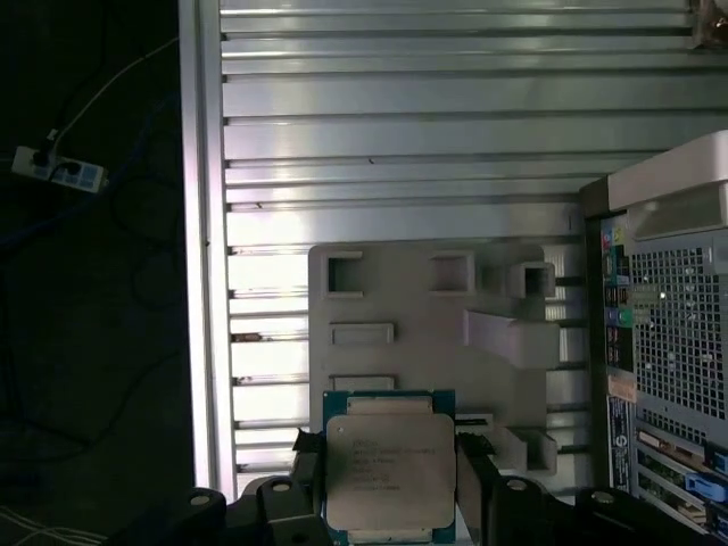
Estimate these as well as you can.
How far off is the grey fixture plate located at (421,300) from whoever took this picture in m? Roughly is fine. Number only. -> 0.41
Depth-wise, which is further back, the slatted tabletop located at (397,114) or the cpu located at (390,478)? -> slatted tabletop
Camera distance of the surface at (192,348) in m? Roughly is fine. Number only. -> 0.41
